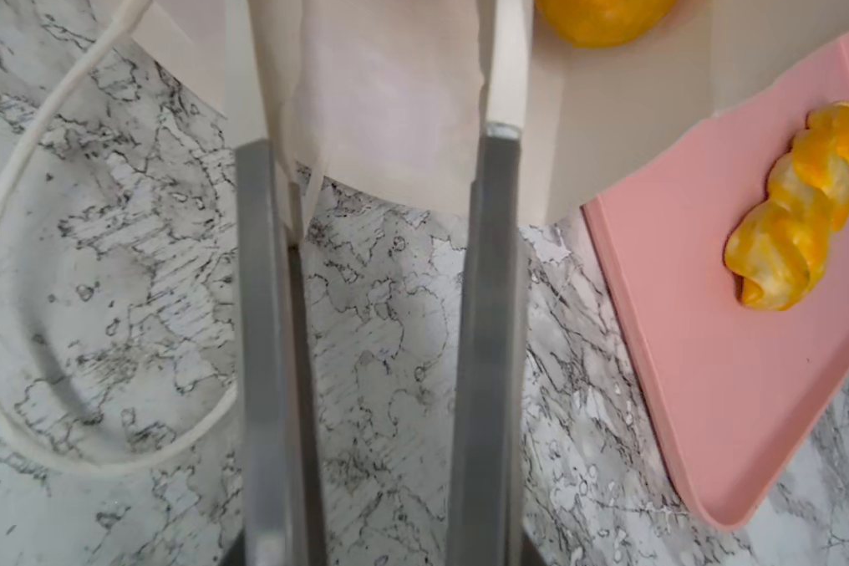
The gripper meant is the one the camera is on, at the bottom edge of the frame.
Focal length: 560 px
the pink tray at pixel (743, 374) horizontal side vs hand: Right.
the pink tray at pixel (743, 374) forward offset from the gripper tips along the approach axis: 17.4 cm.
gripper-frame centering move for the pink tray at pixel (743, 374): 19.5 cm to the right, 11.3 cm down.
